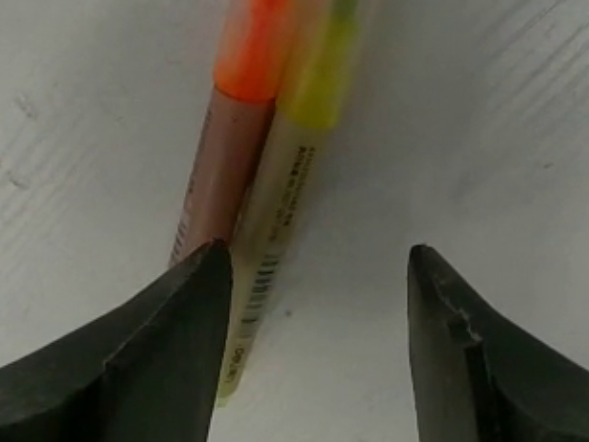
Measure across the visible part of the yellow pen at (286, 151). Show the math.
Real span ≈ 1.0 cm
Edge pixels: (265, 144), (316, 162)
Apparent span = √((316 - 265)² + (162 - 144)²) = 54 px
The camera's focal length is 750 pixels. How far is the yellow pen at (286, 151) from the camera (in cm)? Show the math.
Depth = focal length · real span / apparent span = 750 · 1.0 / 54 = 13.9 cm
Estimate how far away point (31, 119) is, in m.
0.151
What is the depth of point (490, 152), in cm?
14.9
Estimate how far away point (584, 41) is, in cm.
13.7
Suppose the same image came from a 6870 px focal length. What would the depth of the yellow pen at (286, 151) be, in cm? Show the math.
Depth = focal length · real span / apparent span = 6870 · 1.0 / 54 = 127.2 cm
